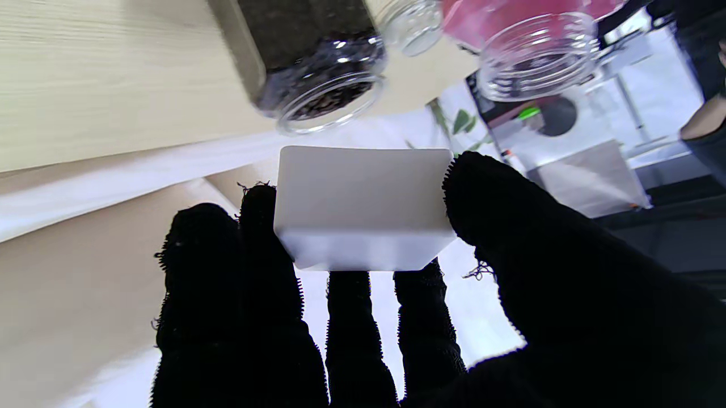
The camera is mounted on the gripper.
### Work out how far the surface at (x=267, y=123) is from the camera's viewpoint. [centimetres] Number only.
59.0

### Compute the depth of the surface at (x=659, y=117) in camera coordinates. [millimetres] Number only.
2393

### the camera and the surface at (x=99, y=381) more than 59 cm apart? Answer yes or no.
No.

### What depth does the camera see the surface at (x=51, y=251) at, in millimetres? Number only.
378

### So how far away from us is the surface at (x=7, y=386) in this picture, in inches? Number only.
12.3

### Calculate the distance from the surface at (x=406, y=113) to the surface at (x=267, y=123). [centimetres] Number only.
52.9

